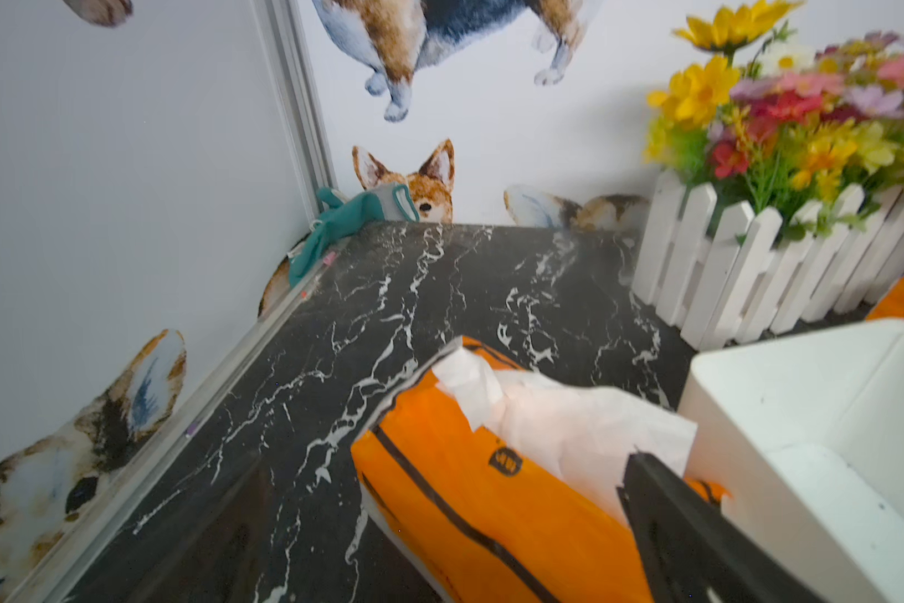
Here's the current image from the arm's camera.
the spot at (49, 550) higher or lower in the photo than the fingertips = lower
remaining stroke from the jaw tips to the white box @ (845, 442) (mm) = 95
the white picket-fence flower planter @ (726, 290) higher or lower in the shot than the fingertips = higher
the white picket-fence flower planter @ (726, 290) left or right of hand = right
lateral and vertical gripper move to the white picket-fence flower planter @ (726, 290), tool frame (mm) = 199 to the right, 49 down
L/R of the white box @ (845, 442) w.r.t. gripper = right
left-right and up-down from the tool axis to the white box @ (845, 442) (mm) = 244 to the right, 108 down
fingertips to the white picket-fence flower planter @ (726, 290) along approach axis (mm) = 168
